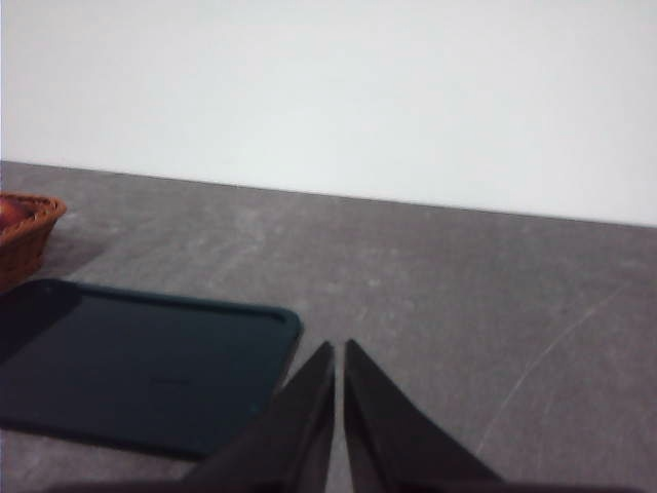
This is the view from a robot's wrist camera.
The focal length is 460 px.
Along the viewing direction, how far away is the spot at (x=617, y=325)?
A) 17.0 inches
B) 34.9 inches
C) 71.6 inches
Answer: A
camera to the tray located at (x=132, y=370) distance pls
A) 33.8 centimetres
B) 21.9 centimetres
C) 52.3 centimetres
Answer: A
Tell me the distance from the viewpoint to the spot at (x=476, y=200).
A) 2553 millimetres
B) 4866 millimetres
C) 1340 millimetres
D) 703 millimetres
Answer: D
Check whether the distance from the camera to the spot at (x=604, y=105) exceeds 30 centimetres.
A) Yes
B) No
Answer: A
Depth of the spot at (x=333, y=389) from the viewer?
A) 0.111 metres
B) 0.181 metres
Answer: A
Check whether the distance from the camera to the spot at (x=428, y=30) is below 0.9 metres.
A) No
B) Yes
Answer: B
